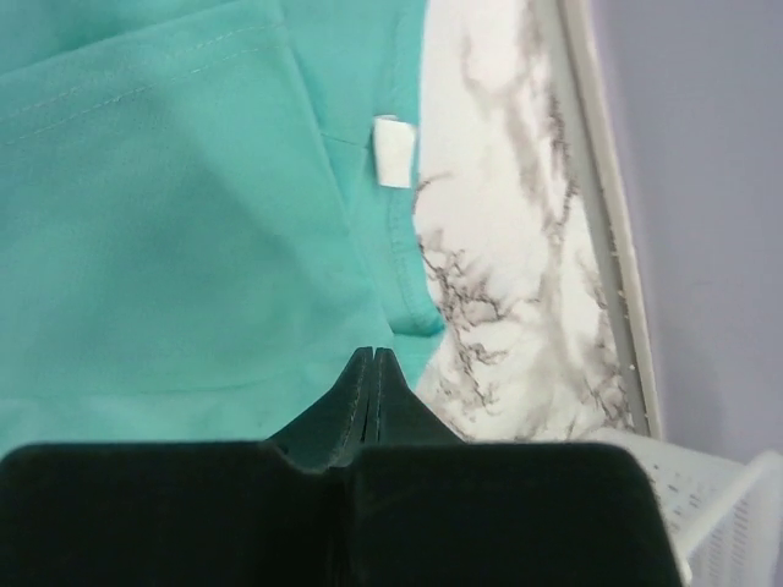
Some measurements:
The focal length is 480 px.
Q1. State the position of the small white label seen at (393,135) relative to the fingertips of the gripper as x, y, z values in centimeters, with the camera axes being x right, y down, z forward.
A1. [0.5, -8.3, 4.0]

